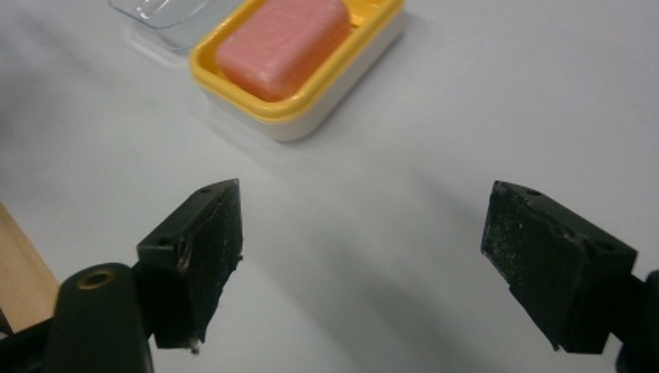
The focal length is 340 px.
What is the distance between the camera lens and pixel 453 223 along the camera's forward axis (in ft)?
0.567

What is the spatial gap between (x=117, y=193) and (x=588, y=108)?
28.9 cm

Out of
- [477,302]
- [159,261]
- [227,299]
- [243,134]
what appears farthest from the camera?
[243,134]

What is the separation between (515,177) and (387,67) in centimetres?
10.8

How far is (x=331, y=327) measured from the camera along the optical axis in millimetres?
160

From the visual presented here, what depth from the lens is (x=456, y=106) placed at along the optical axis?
8.05 inches

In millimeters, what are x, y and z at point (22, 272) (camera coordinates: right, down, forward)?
(-185, 52, 203)

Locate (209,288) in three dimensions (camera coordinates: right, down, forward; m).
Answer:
(-0.027, 0.023, 0.076)

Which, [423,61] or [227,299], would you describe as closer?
[227,299]

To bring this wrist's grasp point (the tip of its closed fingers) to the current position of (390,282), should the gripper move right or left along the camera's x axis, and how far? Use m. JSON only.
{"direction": "right", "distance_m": 0.021}

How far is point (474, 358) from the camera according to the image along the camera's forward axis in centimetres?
14.5

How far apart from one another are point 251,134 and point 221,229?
145mm

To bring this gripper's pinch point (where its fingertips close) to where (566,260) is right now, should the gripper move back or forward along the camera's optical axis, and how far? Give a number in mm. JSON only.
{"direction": "back", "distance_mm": 43}

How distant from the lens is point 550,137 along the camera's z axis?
7.28 inches

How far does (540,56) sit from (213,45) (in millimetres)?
208

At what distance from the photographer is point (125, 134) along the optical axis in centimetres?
24.0

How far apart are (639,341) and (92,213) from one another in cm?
25.7

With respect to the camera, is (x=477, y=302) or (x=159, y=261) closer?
(x=159, y=261)

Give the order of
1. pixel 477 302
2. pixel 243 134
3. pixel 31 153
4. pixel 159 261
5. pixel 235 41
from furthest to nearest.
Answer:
pixel 31 153 > pixel 243 134 > pixel 235 41 > pixel 477 302 > pixel 159 261

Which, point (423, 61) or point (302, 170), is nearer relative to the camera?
point (302, 170)

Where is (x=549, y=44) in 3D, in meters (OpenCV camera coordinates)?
(0.141, -0.091, 0.214)

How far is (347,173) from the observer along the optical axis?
0.643ft

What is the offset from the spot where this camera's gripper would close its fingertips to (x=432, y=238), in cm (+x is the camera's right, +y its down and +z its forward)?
(4.4, 2.0, 5.9)

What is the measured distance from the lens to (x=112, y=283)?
0.063 m

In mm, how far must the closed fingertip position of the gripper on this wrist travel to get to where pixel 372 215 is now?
72

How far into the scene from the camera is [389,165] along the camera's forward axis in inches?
7.63

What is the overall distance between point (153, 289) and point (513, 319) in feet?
0.485
